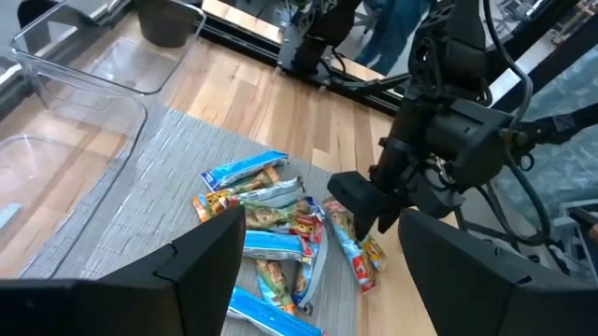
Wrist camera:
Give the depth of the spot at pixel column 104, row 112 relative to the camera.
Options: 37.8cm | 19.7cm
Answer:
37.8cm
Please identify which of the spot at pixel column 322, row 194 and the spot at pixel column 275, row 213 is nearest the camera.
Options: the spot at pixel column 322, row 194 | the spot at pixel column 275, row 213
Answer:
the spot at pixel column 275, row 213
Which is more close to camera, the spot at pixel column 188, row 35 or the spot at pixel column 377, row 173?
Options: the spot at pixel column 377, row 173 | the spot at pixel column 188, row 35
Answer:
the spot at pixel column 377, row 173
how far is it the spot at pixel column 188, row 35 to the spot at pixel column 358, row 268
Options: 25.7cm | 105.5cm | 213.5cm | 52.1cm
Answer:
52.1cm
